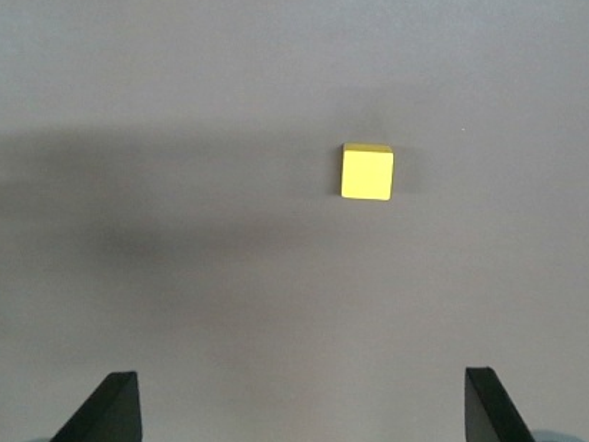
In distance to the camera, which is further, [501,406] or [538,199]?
[538,199]

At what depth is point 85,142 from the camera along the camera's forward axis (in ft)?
2.016

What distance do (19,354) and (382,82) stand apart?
53.5 cm

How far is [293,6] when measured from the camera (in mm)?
553

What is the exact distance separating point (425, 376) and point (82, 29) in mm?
547

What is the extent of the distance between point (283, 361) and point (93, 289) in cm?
23.7

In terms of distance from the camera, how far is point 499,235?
608 millimetres

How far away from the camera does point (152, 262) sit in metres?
0.651

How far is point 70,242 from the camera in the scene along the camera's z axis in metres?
0.651

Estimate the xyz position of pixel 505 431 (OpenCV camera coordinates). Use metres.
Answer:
(0.045, 0.044, 0.117)

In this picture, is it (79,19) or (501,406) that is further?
(79,19)

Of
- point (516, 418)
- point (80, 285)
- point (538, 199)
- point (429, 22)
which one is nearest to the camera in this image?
point (516, 418)

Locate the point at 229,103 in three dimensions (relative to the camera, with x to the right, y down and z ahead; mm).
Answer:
(-69, -125, 589)

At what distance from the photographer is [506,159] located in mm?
581

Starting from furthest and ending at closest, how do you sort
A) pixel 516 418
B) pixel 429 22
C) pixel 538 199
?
pixel 538 199
pixel 429 22
pixel 516 418

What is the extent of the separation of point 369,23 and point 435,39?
0.230 ft

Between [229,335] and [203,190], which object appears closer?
[203,190]

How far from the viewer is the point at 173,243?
64.2 cm

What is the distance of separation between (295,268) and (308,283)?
24mm

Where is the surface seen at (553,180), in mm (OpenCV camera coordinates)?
(285, -44, 584)

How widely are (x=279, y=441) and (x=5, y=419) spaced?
1.118ft

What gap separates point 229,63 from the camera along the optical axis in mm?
576

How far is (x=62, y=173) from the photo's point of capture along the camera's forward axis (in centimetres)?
62.7
